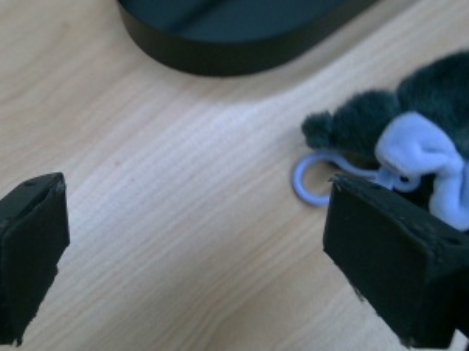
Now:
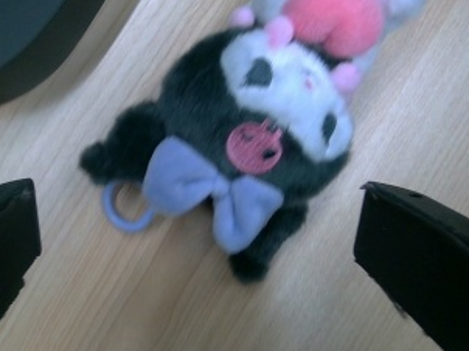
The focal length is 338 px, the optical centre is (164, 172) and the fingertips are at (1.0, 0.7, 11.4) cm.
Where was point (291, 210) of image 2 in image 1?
out of view
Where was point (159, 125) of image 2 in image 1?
[399, 103]
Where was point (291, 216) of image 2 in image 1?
out of view
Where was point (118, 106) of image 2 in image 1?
[329, 104]
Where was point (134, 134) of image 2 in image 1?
[370, 108]
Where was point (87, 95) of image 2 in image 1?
[303, 91]
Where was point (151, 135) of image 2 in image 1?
[386, 112]
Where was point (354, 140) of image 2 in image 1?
out of view
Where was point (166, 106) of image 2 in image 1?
[416, 88]
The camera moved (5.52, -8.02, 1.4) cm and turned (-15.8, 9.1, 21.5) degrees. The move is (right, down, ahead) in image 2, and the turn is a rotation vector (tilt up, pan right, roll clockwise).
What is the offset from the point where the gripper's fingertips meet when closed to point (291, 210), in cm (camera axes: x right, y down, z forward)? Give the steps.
Match in image 1: out of view, so can't triangulate
Depth ≈ 13.1 cm
Right of the camera = (x − centre x) × depth ÷ focal length = (291 − 164) × 13.1 ÷ 338 = 4.9 cm
Down from the camera = (y − centre y) × depth ÷ focal length = (210 − 172) × 13.1 ÷ 338 = 1.5 cm
From the fingertips = (right, down, depth) − fingertips = (4.9, 1.5, 13.1) − (1.0, 0.7, 11.4) = (3.9, 0.8, 1.7) cm
Between the fingers? maybe
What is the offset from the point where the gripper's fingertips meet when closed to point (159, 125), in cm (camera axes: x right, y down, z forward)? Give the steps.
Match in image 1: (399, 103)
Lens distortion: small
Without the rotation = (399, 103) rotated by (15.8, -9.1, -21.5) degrees = (293, -68)
Parallax in y = -68 − 125 = -193 px
Pixels from centre = -68 − 172 = -240 px
Depth = (focal length × move down − pixels from centre × move ahead) ÷ parallax = (338 × (-8.02) − (-240) × 1.4) ÷ (-193) = (-2710.76 − (-336)) ÷ (-193) = -2374.76 ÷ (-193) = 12.3 cm
Right of the camera = (x − centre x) × depth ÷ focal length = (159 − 164) × 12.3 ÷ 338 = -0.2 cm
Down from the camera = (y − centre y) × depth ÷ focal length = (125 − 172) × 12.3 ÷ 338 = -1.7 cm
From the fingertips = (right, down, depth) − fingertips = (-0.2, -1.7, 12.3) − (1.0, 0.7, 11.4) = (-1.2, -2.4, 0.9) cm
Between the fingers? no
